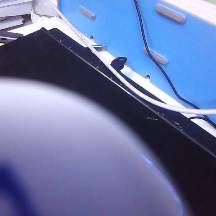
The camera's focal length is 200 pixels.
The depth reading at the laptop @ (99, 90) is 10.7 inches.
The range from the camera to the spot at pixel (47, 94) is 10.1 inches.
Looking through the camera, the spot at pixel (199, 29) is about 9.3 inches away.
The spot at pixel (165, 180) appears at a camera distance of 8.0 inches.
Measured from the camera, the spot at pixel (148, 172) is 8.2 inches away.
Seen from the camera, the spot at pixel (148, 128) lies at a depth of 9.5 inches.
